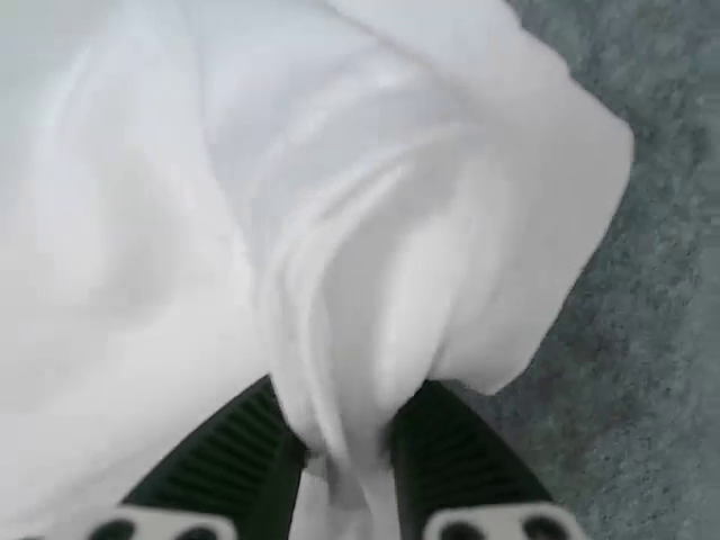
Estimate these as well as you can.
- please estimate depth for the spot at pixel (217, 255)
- ~13.8 cm.
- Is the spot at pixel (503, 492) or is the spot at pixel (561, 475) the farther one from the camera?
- The spot at pixel (561, 475).
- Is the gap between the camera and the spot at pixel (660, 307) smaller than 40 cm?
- Yes.
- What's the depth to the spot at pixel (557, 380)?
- ~18.6 cm.
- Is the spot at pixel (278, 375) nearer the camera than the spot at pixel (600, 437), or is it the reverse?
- The spot at pixel (278, 375).
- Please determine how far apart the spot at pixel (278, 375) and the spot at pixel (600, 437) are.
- ~14.4 cm.
